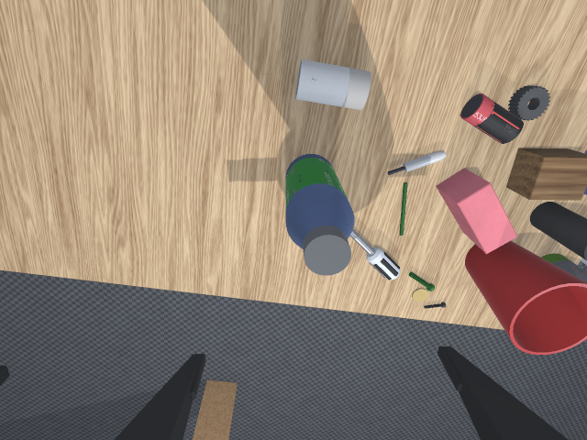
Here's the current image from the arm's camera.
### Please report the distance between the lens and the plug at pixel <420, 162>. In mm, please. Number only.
330

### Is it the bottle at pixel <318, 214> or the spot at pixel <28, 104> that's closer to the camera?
bottle at pixel <318, 214>

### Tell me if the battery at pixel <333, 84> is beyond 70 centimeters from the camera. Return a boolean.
False

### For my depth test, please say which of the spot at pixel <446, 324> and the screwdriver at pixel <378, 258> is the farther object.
spot at pixel <446, 324>

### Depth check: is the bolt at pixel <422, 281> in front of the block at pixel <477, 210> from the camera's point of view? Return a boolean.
False

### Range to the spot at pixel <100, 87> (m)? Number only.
0.301

